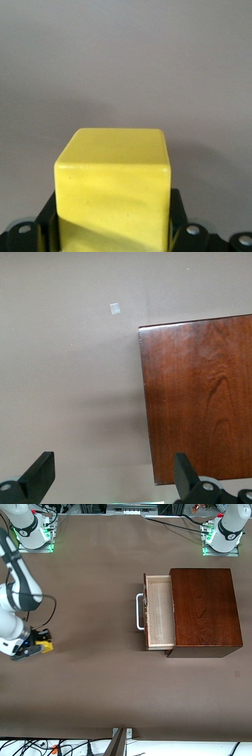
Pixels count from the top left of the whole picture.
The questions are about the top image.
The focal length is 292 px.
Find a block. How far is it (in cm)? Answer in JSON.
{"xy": [113, 196], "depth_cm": 12.0}
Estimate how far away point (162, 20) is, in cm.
23.5
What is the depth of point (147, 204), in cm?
12.0
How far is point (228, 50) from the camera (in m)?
0.231
